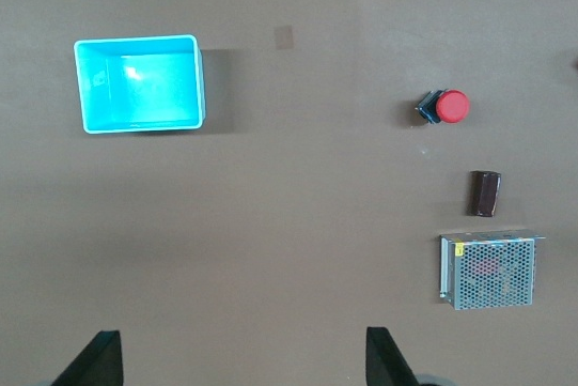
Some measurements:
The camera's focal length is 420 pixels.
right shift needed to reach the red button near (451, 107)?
yes

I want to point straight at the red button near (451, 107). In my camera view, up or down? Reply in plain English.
Up, in the image.

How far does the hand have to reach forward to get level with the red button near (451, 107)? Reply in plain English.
Looks like 0.333m.

